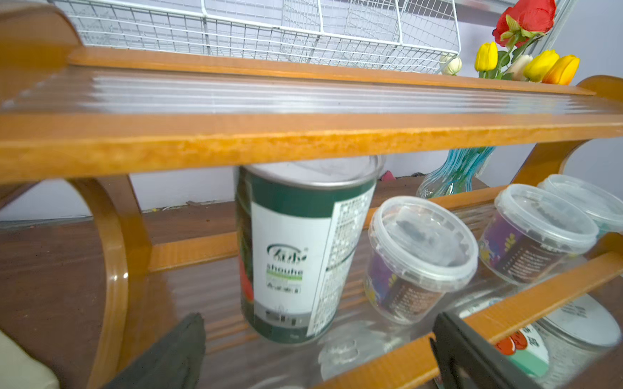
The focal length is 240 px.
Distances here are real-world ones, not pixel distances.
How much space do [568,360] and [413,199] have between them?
0.237 meters

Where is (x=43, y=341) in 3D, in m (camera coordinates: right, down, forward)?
(-0.297, 0.152, 0.275)

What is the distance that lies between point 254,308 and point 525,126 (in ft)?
0.556

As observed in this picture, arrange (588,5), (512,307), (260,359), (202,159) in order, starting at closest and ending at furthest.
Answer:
(202,159) < (260,359) < (512,307) < (588,5)

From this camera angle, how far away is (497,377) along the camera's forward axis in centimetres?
6.4

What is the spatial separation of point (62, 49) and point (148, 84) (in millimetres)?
43

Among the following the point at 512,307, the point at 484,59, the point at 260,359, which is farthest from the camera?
the point at 484,59

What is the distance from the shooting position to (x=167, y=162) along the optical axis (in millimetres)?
62

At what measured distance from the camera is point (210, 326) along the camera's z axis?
0.161 m

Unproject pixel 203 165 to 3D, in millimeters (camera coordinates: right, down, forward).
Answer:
(-29, -7, 65)

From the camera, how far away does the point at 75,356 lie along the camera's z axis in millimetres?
268

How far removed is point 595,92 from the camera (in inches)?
10.44

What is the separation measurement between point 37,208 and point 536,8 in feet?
2.922

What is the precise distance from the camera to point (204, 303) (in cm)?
17.2

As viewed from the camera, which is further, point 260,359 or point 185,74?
point 260,359

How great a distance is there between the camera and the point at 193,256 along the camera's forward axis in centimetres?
19.7

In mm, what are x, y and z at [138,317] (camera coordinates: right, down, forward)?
(-110, 73, 155)

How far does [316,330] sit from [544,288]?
21.5 cm

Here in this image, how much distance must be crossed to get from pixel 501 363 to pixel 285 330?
11.0cm

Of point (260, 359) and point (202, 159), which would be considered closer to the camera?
point (202, 159)

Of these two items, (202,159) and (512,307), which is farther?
(512,307)

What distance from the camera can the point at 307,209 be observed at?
9.6cm

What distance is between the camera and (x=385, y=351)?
160mm
